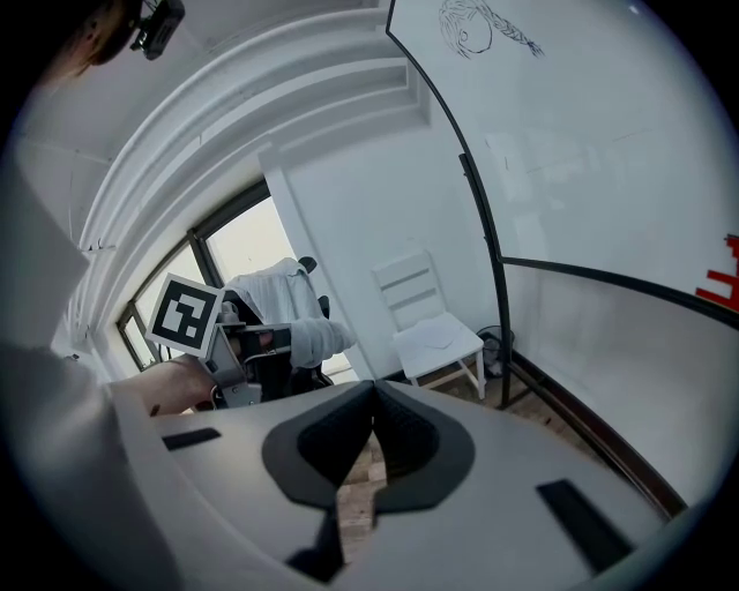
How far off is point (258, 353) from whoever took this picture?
Maybe 15.5cm.

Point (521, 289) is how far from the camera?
Close to 72.2cm.

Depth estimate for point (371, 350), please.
Somewhere near 111.6cm.

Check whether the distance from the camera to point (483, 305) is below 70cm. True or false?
False.

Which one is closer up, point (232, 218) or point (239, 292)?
Should be point (239, 292).

